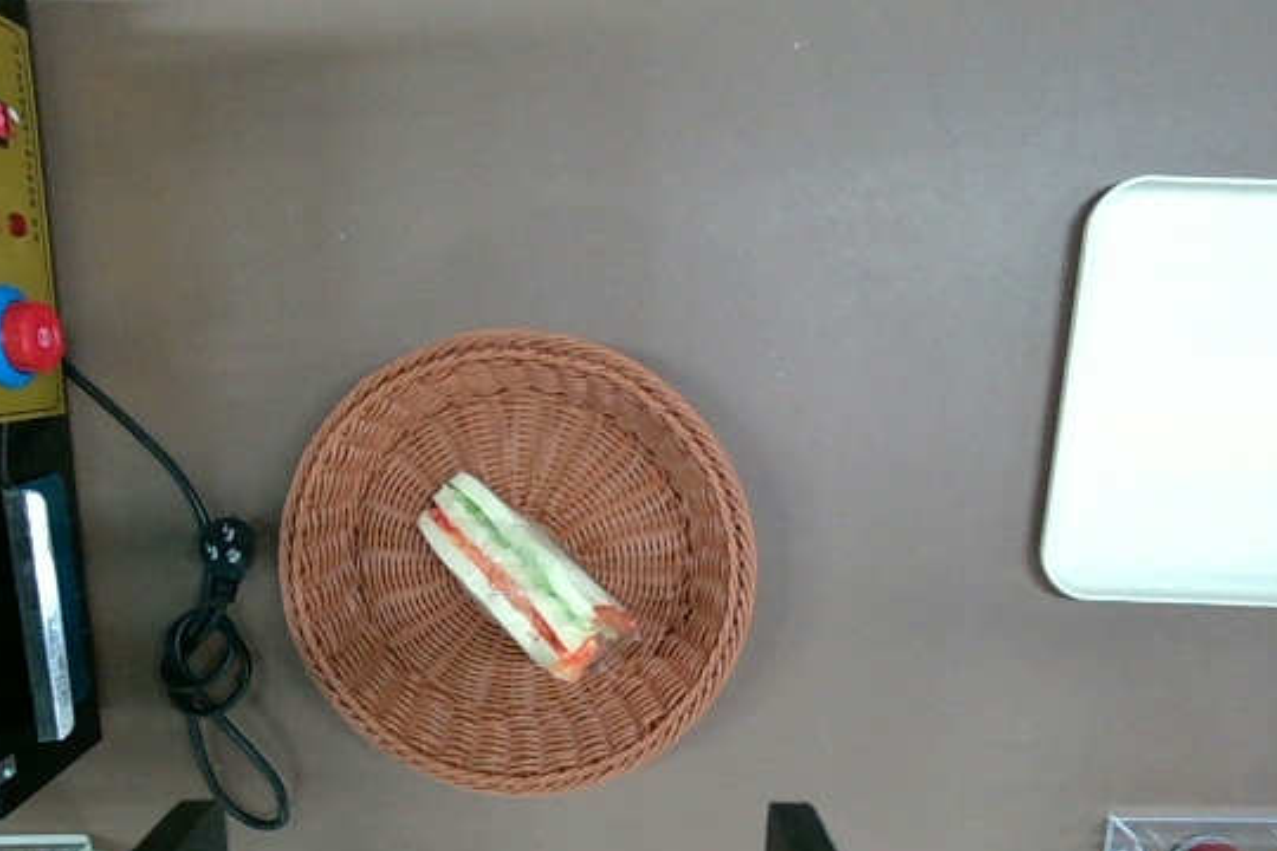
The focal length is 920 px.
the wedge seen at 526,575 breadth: 5.4 cm
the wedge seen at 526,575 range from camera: 51.3 cm
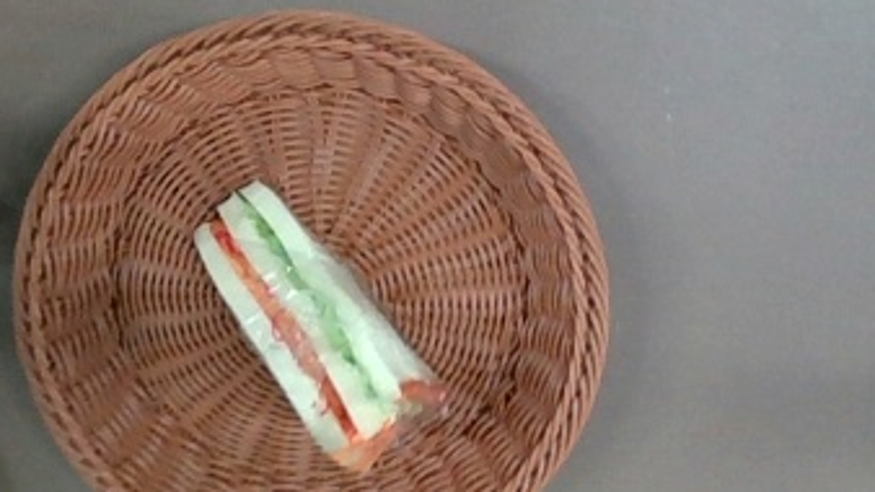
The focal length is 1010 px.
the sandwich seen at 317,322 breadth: 5.3 cm
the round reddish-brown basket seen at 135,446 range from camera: 53.3 cm
